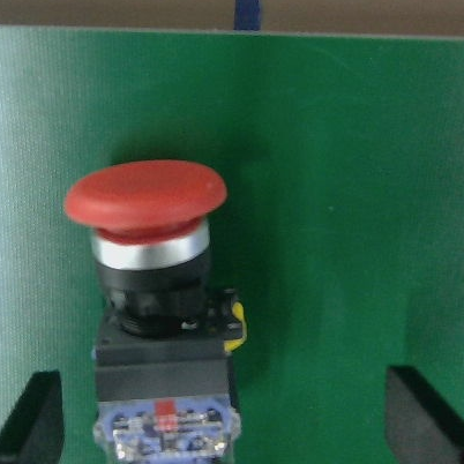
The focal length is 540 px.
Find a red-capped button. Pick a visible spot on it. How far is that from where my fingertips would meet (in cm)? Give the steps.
Where the fingertips would meet: at (219, 380), depth ~ 16.0 cm
Red-capped button: at (150, 197), depth ~ 12.8 cm
Ahead = object depth - fingertip depth = 12.8 - 16.0 = -3.2 cm
Right of the fingertips ~ -1.9 cm
Down from the fingertips ~ -5.5 cm
Distance = sqrt(ahead**2 + right**2 + down**2) = sqrt((-3.2)**2 + (-1.9)**2 + (-5.5)**2) = 6.6 cm
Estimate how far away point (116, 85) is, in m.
0.145
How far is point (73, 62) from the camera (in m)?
0.144
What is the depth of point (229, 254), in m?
0.154
